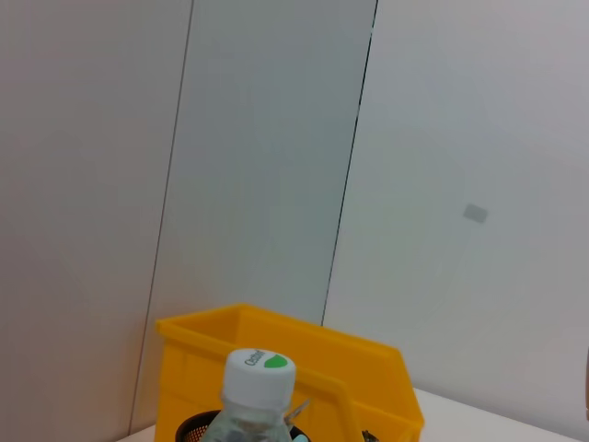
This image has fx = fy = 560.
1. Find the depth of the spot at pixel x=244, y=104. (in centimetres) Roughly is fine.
61 cm
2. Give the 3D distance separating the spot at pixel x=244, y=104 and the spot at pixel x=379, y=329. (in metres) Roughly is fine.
0.44 m
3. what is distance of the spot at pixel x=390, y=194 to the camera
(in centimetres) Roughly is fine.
86 cm
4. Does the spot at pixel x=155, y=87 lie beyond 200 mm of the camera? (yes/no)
Yes
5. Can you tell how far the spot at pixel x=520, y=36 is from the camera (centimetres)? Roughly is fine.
78 cm
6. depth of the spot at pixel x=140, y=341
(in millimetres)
533 mm
